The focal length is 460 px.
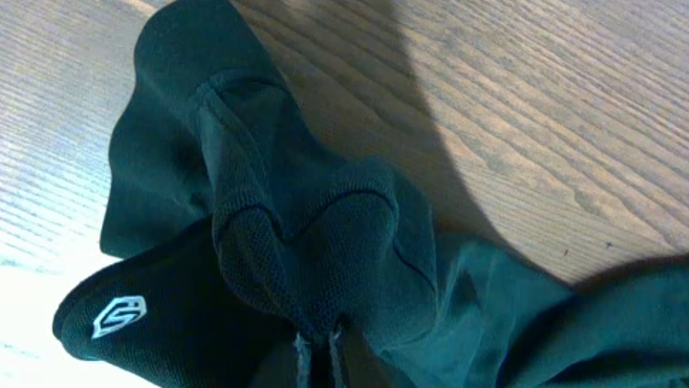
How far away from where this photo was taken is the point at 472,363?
35.9 centimetres

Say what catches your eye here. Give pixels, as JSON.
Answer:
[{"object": "fabric", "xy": [304, 222]}, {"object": "white logo", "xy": [120, 316]}]

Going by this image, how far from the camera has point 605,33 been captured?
0.36 meters

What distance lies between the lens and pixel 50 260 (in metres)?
0.31

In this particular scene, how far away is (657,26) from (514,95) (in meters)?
0.13

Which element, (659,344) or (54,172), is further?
(659,344)

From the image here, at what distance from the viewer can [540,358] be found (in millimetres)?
364

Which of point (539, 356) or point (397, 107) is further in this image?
point (539, 356)

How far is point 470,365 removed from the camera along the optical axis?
359 millimetres

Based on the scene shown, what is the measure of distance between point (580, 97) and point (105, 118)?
1.144 ft

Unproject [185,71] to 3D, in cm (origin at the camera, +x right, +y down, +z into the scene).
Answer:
(-8.5, -6.5, 24.0)

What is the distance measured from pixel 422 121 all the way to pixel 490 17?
9.1 centimetres

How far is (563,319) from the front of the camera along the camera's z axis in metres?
0.38

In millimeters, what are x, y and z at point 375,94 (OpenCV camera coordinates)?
(22, -72, 331)

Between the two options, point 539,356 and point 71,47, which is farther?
point 539,356

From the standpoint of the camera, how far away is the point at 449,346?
34.7 centimetres

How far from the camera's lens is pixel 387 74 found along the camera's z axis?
1.083ft

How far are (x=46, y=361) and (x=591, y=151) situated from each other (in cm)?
43.7
